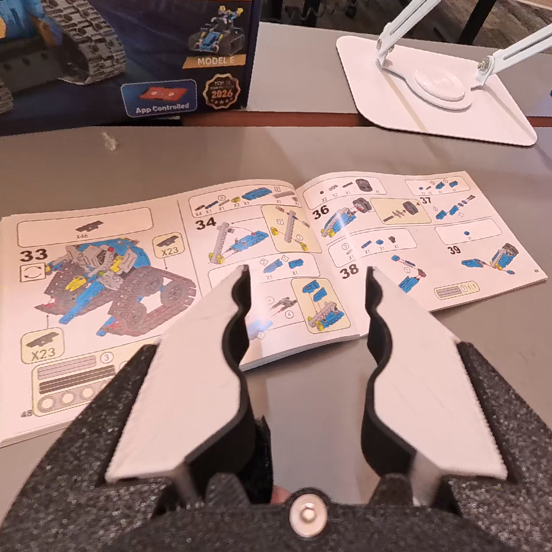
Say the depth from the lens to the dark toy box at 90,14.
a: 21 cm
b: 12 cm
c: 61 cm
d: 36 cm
a
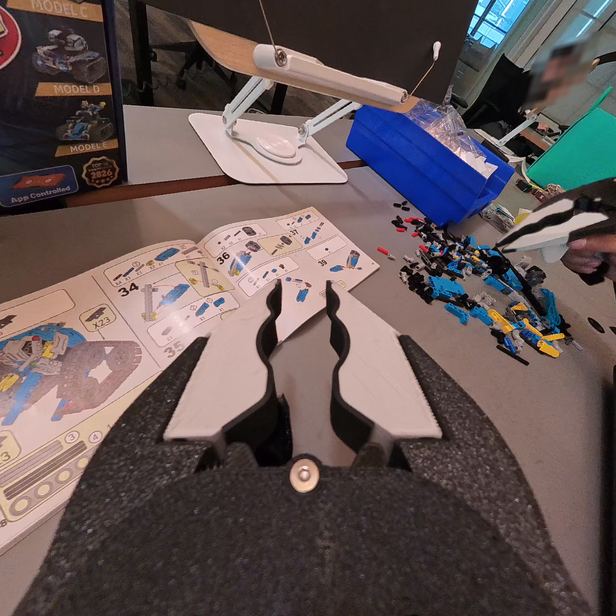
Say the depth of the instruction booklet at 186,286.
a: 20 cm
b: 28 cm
a
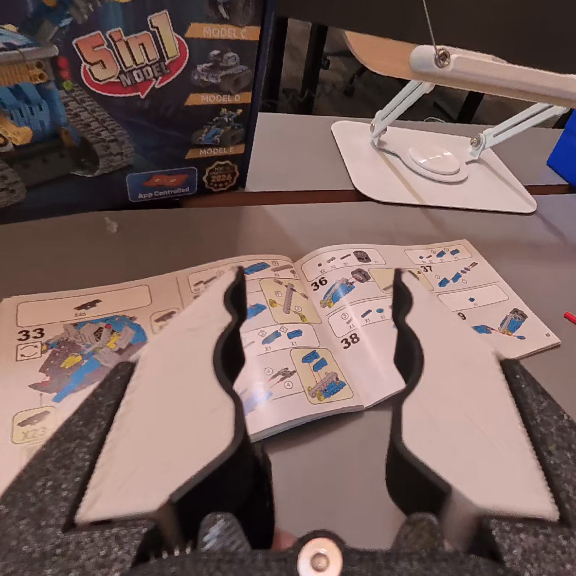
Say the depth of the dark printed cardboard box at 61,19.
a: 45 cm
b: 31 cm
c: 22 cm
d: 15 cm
c
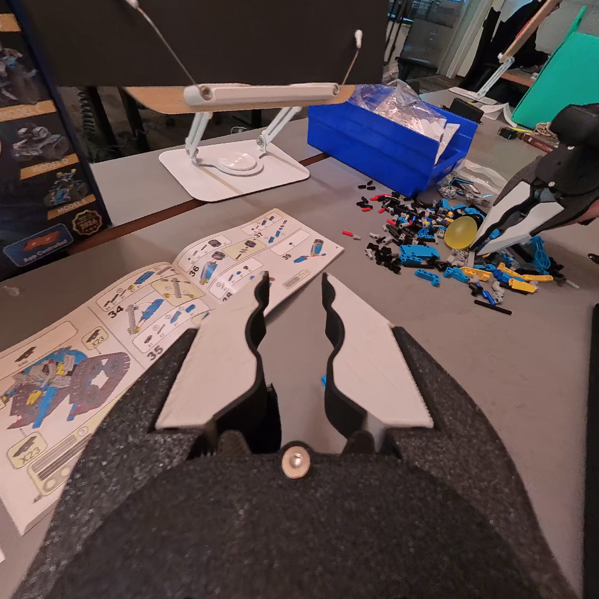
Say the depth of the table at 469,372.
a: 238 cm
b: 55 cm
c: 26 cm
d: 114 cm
c
